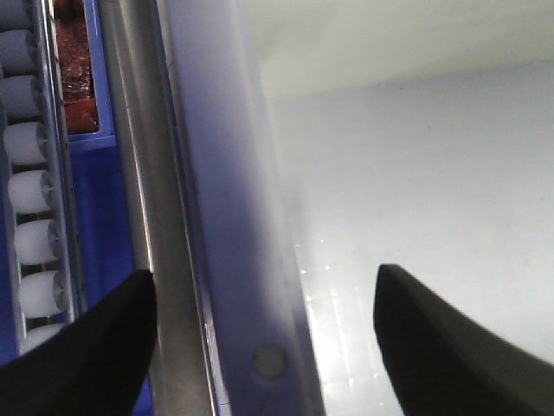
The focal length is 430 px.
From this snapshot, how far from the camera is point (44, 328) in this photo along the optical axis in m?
0.288

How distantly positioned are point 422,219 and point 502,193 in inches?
2.60

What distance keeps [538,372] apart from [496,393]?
11 mm

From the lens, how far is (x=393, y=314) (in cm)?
10.7

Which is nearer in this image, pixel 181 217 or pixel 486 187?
pixel 181 217

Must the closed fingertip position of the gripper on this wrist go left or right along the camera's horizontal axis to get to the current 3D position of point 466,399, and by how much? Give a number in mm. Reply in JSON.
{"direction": "right", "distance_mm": 33}

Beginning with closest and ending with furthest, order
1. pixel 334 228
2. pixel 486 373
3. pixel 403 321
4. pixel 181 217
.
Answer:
1. pixel 486 373
2. pixel 403 321
3. pixel 181 217
4. pixel 334 228

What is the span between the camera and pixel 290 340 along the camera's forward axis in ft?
0.300

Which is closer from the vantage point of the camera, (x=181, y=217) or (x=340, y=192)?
(x=181, y=217)

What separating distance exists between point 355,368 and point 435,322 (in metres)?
0.218

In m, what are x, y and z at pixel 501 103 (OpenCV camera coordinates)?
(0.182, -0.066, 0.335)

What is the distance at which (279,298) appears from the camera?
93 millimetres

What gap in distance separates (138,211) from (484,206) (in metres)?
0.247

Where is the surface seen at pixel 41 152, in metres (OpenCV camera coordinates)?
(-0.161, -0.026, 0.311)

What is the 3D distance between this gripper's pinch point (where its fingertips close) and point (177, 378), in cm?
16.5

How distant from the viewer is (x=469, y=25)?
10.15 inches

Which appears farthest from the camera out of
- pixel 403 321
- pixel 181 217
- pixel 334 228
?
pixel 334 228

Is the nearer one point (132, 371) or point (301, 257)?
point (132, 371)

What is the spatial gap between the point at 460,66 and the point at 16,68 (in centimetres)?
32.9

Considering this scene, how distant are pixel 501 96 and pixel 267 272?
1.035 ft

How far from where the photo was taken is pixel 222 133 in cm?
10.1

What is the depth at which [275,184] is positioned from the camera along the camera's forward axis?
101mm

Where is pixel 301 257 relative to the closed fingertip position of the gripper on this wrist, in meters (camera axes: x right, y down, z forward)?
(0.024, 0.018, 0.179)

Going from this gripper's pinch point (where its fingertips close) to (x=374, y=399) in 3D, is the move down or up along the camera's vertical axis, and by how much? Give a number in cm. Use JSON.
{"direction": "down", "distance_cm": 10.7}

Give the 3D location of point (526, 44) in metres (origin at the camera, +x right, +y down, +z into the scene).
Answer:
(0.180, -0.100, 0.300)

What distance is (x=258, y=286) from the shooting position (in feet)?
0.305

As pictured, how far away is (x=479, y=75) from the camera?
1.099 ft
